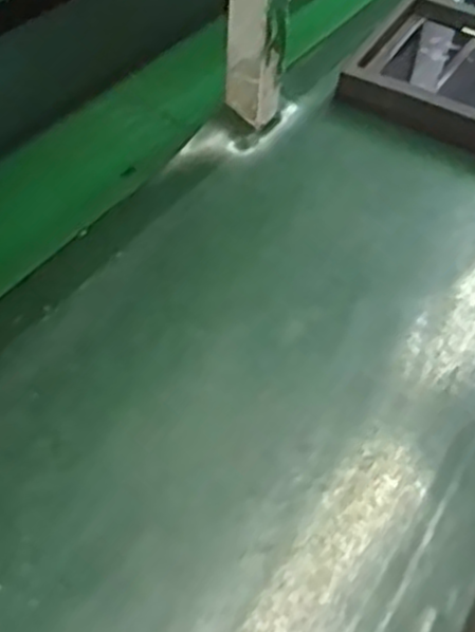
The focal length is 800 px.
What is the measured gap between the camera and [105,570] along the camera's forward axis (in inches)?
19.64

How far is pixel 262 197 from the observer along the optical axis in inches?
28.09

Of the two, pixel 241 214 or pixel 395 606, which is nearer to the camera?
pixel 395 606

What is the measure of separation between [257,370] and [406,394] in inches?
4.32

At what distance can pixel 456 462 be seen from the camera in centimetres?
56.1

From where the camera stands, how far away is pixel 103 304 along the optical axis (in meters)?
0.619

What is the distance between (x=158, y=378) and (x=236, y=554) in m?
0.140

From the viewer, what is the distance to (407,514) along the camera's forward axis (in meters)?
0.535

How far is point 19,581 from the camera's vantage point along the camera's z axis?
488 millimetres

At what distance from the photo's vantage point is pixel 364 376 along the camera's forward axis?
59.5cm

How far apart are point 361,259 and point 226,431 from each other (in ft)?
0.652

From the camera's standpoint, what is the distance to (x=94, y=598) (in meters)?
0.488

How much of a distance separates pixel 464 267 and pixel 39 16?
578mm

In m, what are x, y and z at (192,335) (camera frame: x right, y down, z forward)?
(-0.034, 0.013, 0.616)

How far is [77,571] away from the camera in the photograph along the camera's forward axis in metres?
0.497

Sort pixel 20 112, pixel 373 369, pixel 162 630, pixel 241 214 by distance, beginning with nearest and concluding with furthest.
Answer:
1. pixel 162 630
2. pixel 373 369
3. pixel 241 214
4. pixel 20 112

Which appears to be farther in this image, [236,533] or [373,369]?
[373,369]

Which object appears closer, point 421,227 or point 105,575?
point 105,575

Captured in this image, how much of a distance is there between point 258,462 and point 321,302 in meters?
0.149

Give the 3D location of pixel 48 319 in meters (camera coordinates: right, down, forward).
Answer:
(-0.138, 0.001, 0.604)

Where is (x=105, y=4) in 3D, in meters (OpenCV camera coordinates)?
(-0.159, -0.374, 0.935)

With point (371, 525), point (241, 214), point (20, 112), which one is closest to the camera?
point (371, 525)

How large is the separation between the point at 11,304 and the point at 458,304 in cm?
34.6
